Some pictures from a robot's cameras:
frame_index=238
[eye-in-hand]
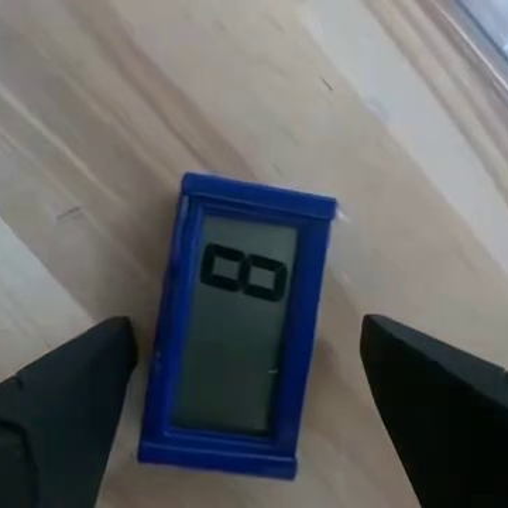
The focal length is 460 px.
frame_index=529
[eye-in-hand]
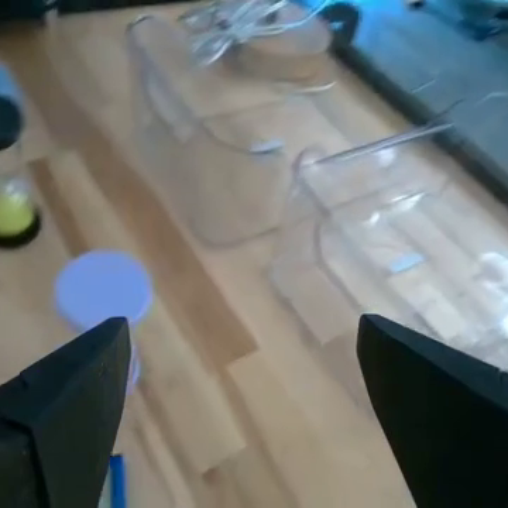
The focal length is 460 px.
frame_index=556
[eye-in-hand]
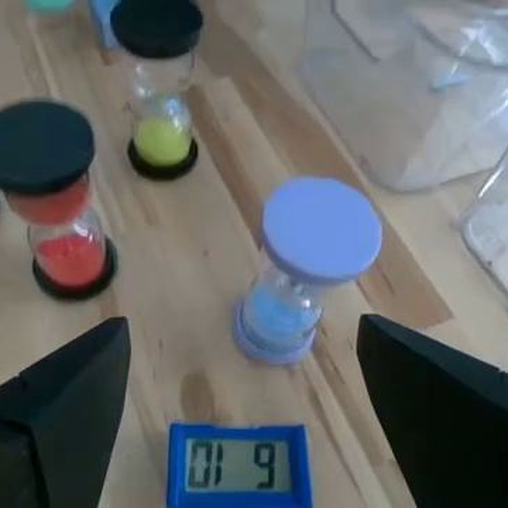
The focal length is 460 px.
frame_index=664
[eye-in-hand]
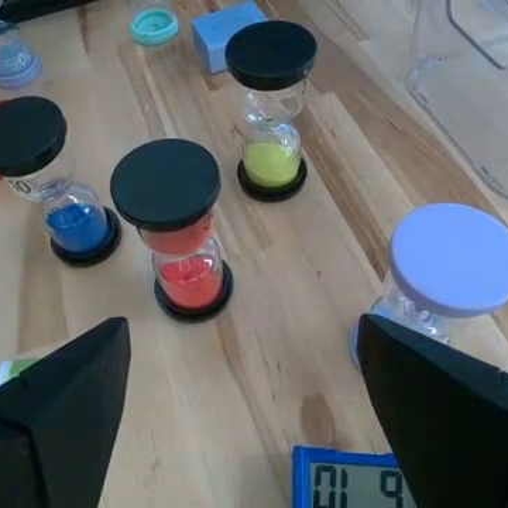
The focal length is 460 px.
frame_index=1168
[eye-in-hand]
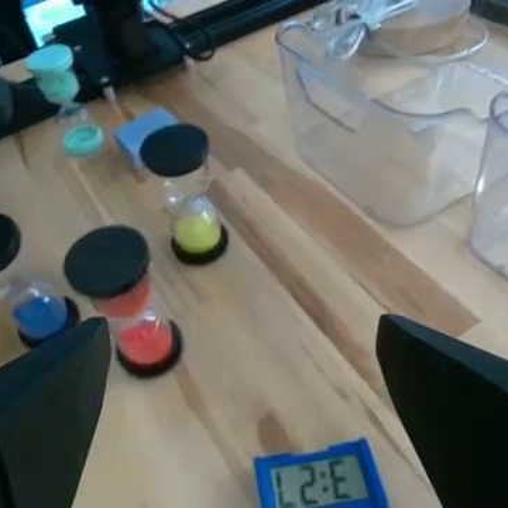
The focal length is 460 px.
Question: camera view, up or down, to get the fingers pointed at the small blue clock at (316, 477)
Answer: down

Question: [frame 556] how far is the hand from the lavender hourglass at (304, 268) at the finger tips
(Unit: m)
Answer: 0.055

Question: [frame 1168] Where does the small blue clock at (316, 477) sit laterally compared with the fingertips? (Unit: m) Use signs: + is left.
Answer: -0.045

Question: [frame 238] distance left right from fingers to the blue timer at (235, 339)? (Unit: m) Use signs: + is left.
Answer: 0.005

